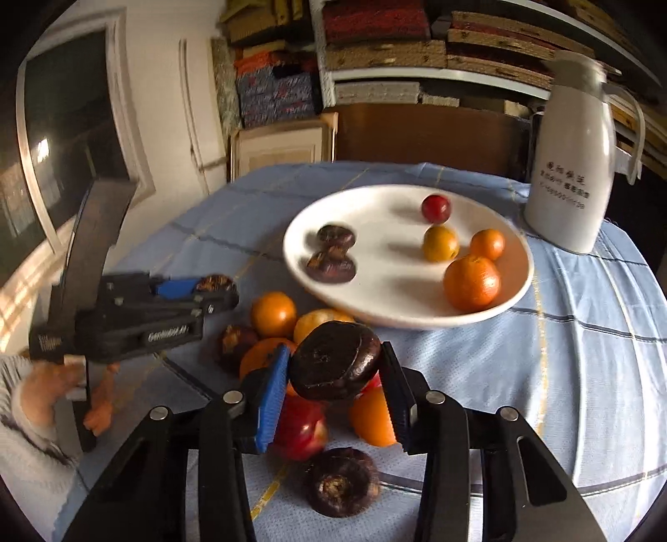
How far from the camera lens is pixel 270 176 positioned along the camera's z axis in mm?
557

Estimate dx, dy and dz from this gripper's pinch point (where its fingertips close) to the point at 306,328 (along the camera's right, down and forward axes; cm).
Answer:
(-2.0, -0.7, 3.8)

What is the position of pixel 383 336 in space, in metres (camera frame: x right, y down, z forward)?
(0.038, 0.041, 0.195)

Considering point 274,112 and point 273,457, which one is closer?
point 273,457

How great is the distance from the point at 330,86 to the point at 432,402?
132.0 cm

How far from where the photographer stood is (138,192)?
92.9 cm

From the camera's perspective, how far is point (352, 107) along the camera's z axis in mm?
970

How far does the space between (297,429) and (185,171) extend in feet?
4.714

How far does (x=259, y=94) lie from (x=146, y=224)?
3.139 feet

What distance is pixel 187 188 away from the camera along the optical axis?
1161 mm

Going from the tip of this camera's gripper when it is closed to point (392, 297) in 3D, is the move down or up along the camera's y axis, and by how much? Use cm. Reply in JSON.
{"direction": "up", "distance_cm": 2.4}

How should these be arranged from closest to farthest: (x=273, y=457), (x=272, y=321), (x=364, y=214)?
(x=273, y=457), (x=272, y=321), (x=364, y=214)

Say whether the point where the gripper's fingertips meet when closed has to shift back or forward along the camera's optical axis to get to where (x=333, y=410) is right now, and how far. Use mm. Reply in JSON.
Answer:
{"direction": "forward", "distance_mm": 24}

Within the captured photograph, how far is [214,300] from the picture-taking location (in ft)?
0.615

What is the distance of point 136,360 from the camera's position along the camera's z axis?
191 mm

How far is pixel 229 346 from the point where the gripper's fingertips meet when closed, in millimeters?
95

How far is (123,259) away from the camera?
1.130 ft

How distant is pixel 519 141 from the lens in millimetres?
733

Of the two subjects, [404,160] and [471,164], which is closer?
[471,164]

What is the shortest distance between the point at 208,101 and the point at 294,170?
1.072 m

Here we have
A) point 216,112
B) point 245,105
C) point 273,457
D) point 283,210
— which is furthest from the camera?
point 245,105

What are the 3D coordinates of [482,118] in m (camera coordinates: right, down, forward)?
(0.606, -0.679, 0.764)

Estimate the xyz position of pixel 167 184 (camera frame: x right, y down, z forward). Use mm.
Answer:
(-865, -510, 1048)

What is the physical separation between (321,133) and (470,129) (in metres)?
0.668

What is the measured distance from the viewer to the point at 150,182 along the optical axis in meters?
0.969

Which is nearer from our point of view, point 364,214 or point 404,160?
point 364,214

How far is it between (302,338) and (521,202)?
0.453 m
